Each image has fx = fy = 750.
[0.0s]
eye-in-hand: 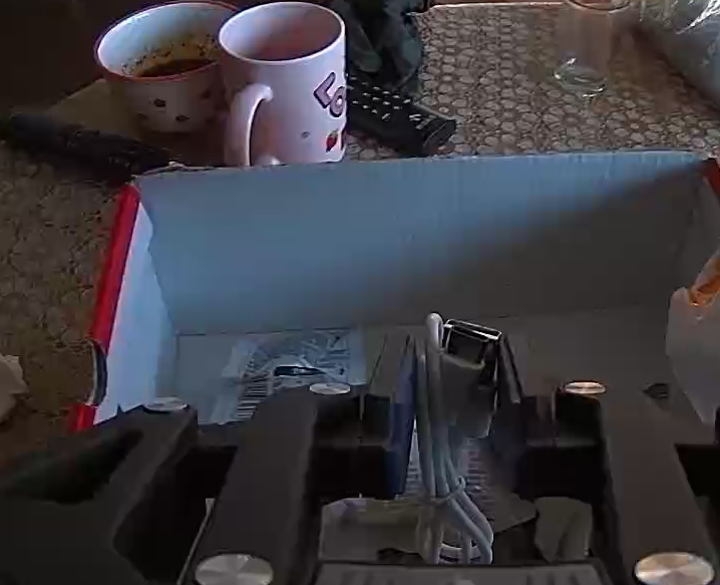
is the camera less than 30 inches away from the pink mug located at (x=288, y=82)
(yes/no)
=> yes
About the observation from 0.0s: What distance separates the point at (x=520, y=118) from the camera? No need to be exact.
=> 22 inches
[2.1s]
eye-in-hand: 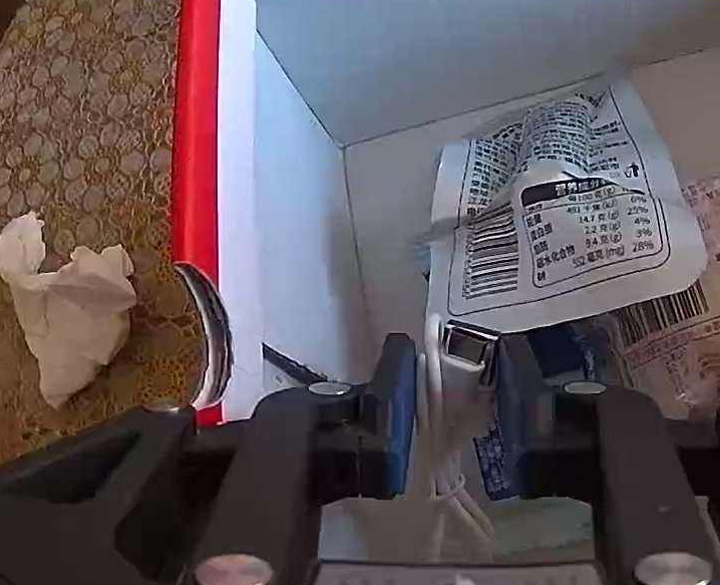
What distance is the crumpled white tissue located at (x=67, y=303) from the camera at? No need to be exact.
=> 10 inches
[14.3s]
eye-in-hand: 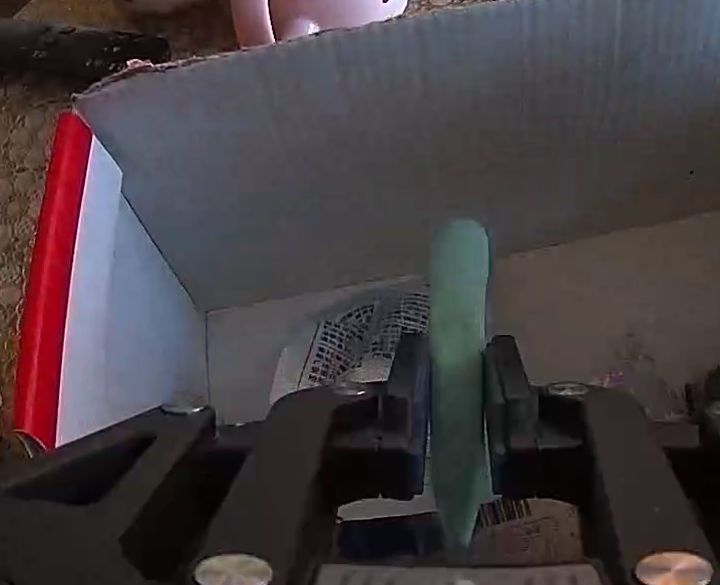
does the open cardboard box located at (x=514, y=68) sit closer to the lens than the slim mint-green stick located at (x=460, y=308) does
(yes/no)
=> no
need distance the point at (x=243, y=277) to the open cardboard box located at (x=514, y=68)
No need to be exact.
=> 5 inches
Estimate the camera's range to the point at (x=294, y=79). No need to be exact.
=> 8 inches
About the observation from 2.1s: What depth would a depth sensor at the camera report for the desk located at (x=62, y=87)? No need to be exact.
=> 13 inches
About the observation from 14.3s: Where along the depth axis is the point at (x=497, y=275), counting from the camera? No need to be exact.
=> 10 inches
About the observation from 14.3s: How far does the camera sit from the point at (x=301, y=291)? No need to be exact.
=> 11 inches
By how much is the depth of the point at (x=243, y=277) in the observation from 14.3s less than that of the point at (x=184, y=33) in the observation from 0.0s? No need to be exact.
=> 12 inches
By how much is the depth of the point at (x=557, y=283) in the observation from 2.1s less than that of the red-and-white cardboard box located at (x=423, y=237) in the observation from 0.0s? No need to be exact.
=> 8 inches
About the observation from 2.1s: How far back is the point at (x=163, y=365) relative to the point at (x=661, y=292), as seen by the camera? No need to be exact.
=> 4 inches
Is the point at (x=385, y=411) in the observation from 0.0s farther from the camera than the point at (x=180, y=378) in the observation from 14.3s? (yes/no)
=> no
